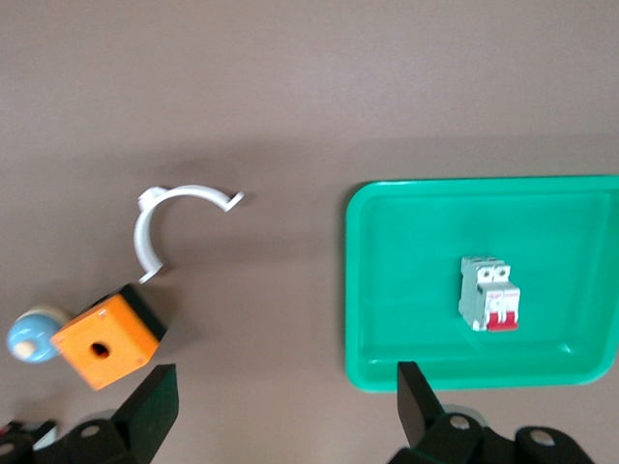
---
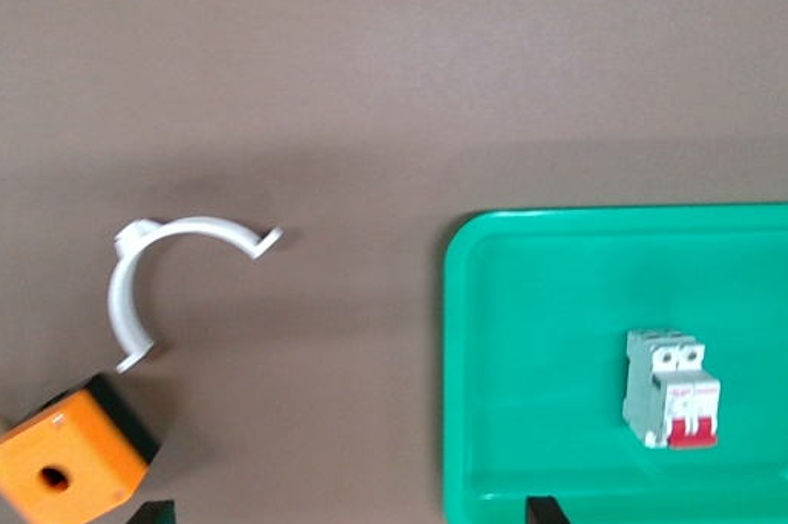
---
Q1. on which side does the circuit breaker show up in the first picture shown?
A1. right

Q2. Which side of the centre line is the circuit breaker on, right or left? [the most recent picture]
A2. right

